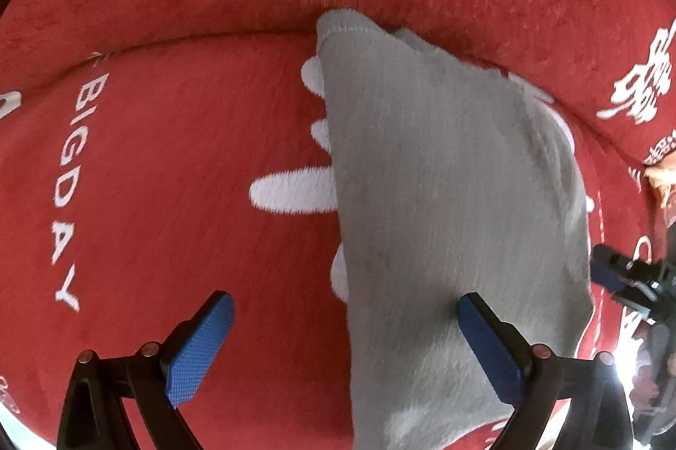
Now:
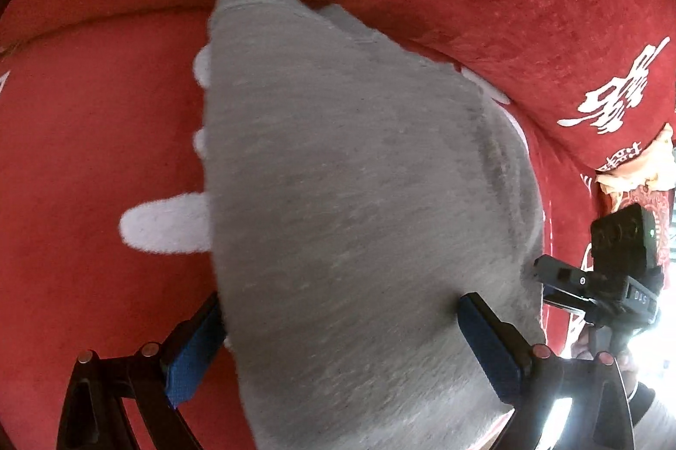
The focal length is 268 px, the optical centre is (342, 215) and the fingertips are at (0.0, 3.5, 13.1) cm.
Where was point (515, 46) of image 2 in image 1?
[544, 49]
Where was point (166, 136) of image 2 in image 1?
[285, 126]
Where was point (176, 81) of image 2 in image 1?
[288, 85]
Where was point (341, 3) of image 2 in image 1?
[409, 27]
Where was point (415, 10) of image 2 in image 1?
[463, 29]
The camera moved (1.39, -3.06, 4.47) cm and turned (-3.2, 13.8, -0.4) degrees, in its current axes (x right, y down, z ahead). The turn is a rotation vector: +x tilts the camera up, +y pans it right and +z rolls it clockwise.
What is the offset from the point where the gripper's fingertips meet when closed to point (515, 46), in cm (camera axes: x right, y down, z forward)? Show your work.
In image 1: (544, 49)
Lens distortion: too large to triangulate
Depth ≈ 14.0 cm
Right of the camera ≈ 13.0 cm
Down from the camera ≈ -12.8 cm
From the fingertips = (right, down, depth) - fingertips = (13.0, -12.8, 14.0) - (0.0, 3.5, 13.1) = (13.0, -16.3, 0.9) cm
Between the fingers? no
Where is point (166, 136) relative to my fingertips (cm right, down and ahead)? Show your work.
In image 1: (285, 126)
Lens distortion: too large to triangulate
Depth ≈ 11.5 cm
Right of the camera ≈ -9.3 cm
Down from the camera ≈ -4.2 cm
From the fingertips = (right, down, depth) - fingertips = (-9.3, -4.2, 11.5) - (0.0, 3.5, 13.1) = (-9.3, -7.7, -1.6) cm
Between the fingers? no
